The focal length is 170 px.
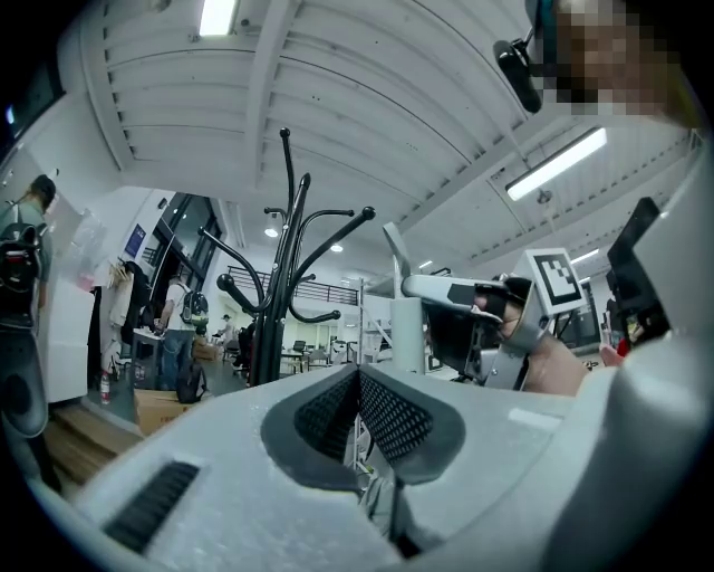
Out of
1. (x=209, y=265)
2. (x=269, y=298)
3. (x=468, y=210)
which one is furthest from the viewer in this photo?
(x=209, y=265)

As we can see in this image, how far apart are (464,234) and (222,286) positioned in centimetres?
297.1

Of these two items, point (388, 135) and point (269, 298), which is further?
point (388, 135)

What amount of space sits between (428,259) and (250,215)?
482.7 centimetres

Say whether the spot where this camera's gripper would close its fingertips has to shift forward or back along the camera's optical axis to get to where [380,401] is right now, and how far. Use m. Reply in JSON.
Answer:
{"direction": "back", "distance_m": 0.030}

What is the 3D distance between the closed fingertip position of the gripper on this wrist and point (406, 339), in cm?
4.7

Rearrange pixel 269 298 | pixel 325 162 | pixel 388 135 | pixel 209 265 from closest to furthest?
1. pixel 269 298
2. pixel 388 135
3. pixel 325 162
4. pixel 209 265

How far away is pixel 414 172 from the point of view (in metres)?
1.494

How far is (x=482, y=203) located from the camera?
1749mm

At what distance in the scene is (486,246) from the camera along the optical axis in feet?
8.544

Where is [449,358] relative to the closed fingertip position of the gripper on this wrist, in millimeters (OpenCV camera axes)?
(100, 36, 68)

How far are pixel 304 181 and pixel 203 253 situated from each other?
5.811m

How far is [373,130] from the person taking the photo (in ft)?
3.666

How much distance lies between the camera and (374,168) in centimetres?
148.0

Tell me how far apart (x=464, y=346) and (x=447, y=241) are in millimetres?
2901

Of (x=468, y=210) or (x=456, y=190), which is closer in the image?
(x=456, y=190)

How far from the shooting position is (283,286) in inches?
11.79

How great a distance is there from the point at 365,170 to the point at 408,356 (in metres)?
1.827

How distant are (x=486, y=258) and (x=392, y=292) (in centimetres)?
242.4

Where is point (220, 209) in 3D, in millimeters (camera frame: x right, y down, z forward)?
(-3788, -2034, 3641)

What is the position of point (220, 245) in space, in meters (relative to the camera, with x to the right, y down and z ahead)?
(-0.288, -0.080, 0.290)

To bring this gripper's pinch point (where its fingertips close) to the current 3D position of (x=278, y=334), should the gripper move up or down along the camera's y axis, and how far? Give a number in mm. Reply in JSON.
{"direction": "down", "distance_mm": 37}

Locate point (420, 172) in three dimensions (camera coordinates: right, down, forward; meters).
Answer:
(0.632, -1.137, 1.488)

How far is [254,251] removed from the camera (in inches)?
223.53

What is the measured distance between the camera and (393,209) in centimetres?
202.2

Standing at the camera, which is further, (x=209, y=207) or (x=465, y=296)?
(x=209, y=207)

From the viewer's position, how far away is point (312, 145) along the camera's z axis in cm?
125.0
